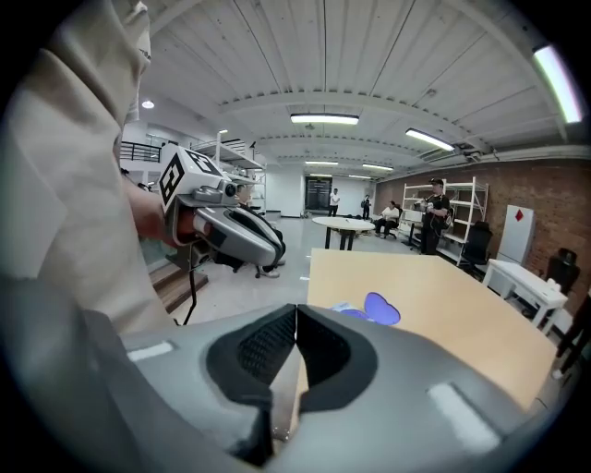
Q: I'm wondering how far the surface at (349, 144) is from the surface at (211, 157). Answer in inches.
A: ~144.6 inches
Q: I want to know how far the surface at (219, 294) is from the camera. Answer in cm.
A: 146.3 centimetres.
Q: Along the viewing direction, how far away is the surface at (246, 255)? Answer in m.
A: Roughly 0.146 metres from the viewpoint.
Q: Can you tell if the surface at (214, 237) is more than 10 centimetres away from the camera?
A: Yes.
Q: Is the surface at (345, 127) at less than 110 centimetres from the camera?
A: No.
